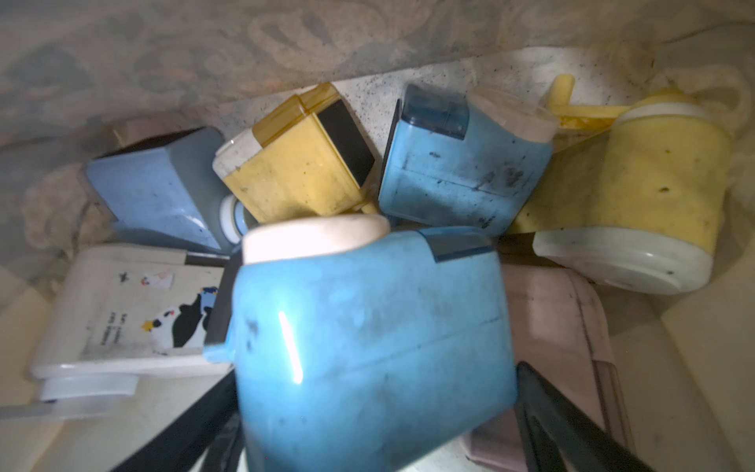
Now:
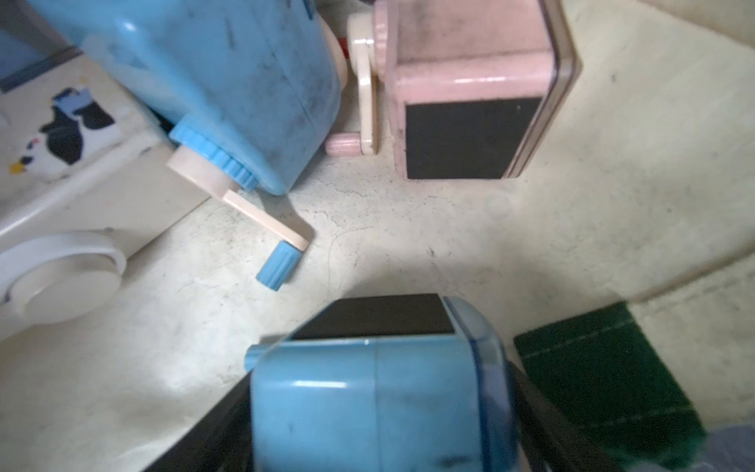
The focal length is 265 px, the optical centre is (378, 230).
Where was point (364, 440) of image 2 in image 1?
out of view
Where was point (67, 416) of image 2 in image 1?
out of view
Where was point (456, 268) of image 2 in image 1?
out of view
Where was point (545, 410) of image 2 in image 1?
on the gripper
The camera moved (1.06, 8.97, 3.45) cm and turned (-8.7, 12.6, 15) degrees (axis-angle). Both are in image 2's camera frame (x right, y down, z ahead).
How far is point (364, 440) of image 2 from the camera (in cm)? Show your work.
Same point in image 1: out of view, so can't triangulate
Estimated depth ≈ 6.1 cm
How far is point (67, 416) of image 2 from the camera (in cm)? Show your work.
Same point in image 1: out of view, so can't triangulate
Estimated depth ≈ 11.0 cm
